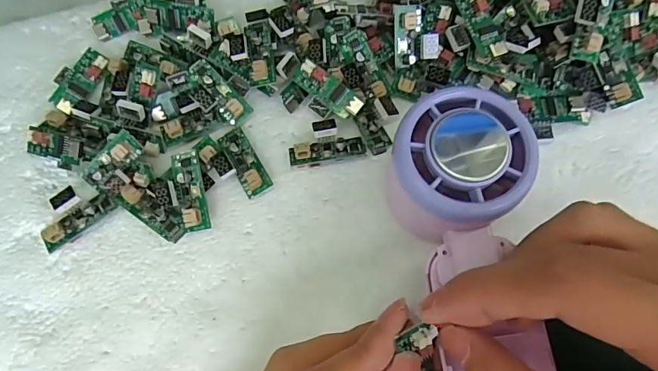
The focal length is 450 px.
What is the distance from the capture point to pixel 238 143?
230mm

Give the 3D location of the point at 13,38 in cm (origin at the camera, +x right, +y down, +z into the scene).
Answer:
(-18.8, -8.8, 26.4)

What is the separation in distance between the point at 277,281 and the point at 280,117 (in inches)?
3.44

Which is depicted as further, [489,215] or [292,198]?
[292,198]

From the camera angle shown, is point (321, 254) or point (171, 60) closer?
point (321, 254)

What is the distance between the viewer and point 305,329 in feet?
0.681

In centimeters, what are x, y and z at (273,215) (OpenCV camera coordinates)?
(-2.8, 1.5, 22.5)

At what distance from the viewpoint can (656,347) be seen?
0.121 m

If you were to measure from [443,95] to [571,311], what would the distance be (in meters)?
0.095

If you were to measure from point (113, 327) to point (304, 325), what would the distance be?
0.090 metres

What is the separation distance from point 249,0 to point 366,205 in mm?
144

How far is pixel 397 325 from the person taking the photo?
0.163 m

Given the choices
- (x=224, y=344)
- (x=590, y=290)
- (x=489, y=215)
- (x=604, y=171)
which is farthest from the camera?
(x=604, y=171)

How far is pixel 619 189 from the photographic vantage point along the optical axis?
0.738ft

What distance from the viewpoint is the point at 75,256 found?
22.1 cm

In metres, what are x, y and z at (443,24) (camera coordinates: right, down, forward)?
(0.061, -0.085, 0.235)

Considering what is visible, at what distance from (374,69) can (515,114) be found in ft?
0.274

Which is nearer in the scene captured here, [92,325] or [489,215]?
[489,215]

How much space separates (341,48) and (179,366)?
17.5 cm

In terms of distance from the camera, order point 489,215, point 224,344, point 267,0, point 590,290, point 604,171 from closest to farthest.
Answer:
point 590,290
point 489,215
point 224,344
point 604,171
point 267,0

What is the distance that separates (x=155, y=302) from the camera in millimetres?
213

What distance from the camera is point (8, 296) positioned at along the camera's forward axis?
21.6 cm

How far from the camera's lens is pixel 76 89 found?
24.1cm
